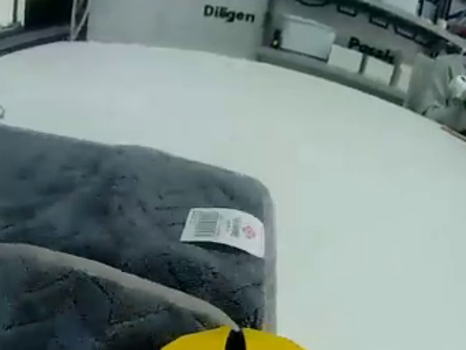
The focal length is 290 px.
Give the true size of the white barcode label along its longest axis. I need it in inches. Reply in plain English.
1.9 inches.
If I'm looking through this camera, how far away is the table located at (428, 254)? I need it in inches. Reply in plain English.
Looks like 7.6 inches.
